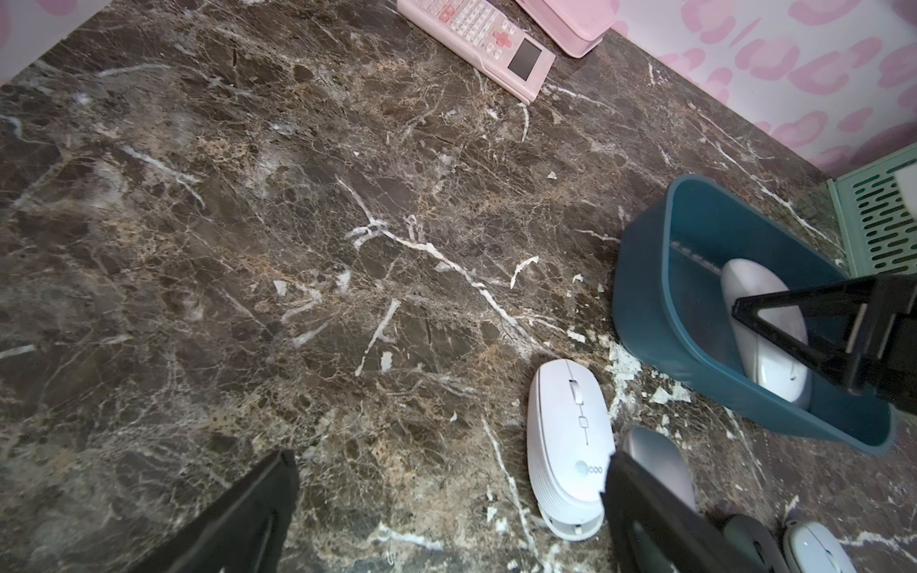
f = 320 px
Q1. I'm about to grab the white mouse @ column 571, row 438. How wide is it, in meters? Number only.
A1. 0.059

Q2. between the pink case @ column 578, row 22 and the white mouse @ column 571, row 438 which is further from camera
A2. pink case

